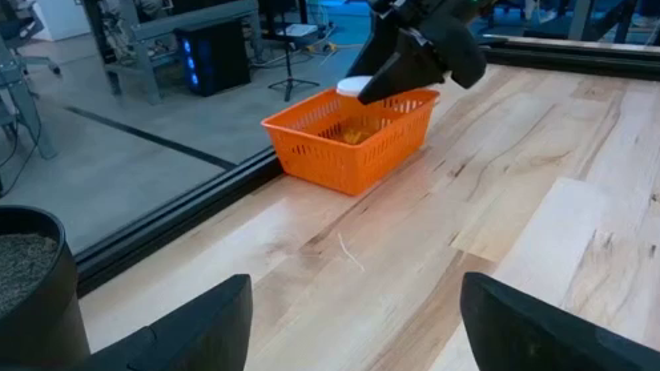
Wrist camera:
State the up/down offset of the white cap from the gripper's pointing line in the end effector's frame. [cm] -> Approximately 3.4cm up.
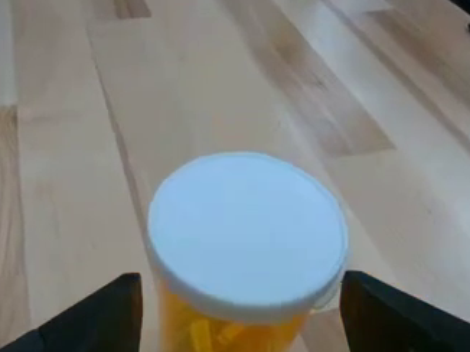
State the up/down offset of the pill bottle from the gripper's pointing line in the end effector's frame. [cm] -> Approximately 1.7cm up.
